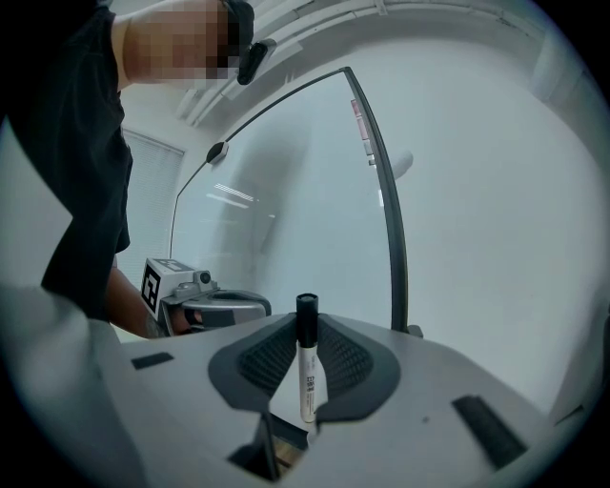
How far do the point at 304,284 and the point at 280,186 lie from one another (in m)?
0.20

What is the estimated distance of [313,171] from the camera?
247 millimetres

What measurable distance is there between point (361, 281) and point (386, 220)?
90mm

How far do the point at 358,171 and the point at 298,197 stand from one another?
0.376ft

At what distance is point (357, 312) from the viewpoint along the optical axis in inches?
7.50

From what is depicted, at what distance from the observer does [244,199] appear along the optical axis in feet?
1.13

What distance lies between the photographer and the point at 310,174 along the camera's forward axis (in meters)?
0.25

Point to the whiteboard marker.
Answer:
[306,373]

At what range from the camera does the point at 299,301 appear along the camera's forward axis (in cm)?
10.8

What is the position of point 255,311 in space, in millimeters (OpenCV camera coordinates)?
(-55, 74, 143)

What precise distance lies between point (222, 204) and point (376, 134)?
43.7 cm

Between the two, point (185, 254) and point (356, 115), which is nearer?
point (356, 115)

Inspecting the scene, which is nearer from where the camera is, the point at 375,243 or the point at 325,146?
the point at 375,243

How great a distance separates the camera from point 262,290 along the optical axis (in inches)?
11.37

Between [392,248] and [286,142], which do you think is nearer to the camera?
[392,248]

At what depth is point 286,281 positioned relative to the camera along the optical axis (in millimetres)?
259

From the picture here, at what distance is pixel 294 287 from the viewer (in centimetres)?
24.9

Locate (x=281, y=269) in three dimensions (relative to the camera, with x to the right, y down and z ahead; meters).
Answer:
(-0.047, 0.049, 0.267)
